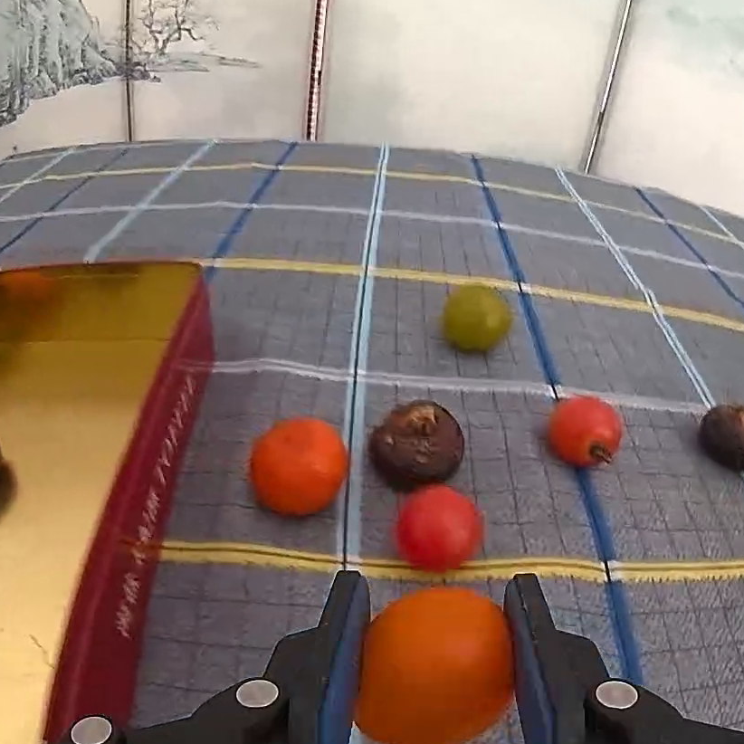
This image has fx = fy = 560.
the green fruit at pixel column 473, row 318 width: 3.6 centimeters.
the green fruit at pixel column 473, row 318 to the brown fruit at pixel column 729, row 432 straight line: 14.7 centimeters.
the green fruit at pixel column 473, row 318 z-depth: 28.5 centimeters.
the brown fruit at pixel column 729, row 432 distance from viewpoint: 25.7 centimeters.
